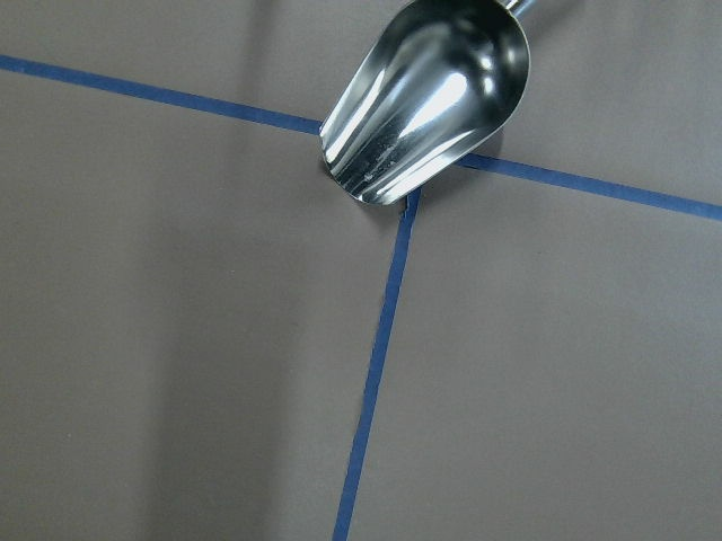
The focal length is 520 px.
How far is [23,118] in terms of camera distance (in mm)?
367

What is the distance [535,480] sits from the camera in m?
0.369

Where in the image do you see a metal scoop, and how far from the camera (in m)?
[429,90], 0.344 m

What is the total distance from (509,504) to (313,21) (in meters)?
0.368

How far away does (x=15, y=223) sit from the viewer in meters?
0.368

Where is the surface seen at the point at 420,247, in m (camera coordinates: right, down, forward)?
(0.041, -0.015, 0.368)

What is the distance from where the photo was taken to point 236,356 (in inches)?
14.51

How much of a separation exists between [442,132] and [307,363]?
184 mm

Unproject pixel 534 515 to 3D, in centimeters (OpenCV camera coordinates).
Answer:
(12.2, 17.5, 36.9)

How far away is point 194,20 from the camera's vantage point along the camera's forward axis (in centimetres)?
36.7

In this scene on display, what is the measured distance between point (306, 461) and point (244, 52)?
0.959 feet

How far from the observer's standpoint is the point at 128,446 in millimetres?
369

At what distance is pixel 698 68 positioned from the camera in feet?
1.204

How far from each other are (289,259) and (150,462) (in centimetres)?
17.4

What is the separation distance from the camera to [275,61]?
367 millimetres
